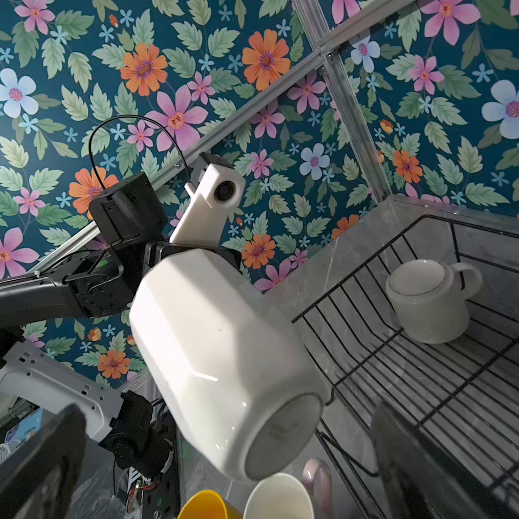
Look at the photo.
white mug pixel = (429,301)
